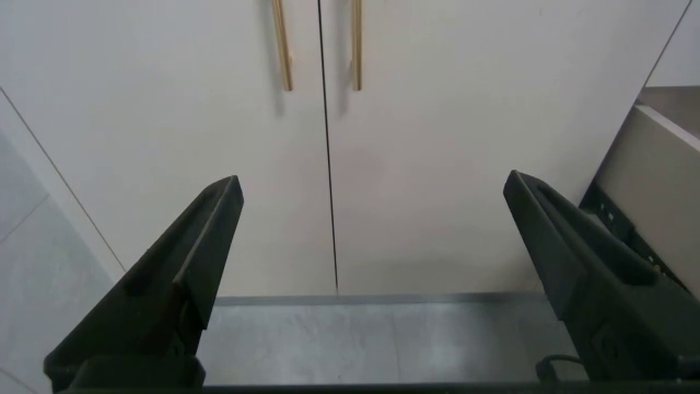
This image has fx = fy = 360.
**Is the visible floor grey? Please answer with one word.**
Yes

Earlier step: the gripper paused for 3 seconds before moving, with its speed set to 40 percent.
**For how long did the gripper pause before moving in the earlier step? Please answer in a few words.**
3 seconds

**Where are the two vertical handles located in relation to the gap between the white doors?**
One handle is on each side of the gap between the doors.

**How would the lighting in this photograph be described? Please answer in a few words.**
Rather dim and soft

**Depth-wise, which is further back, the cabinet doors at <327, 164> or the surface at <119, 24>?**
cabinet doors at <327, 164>

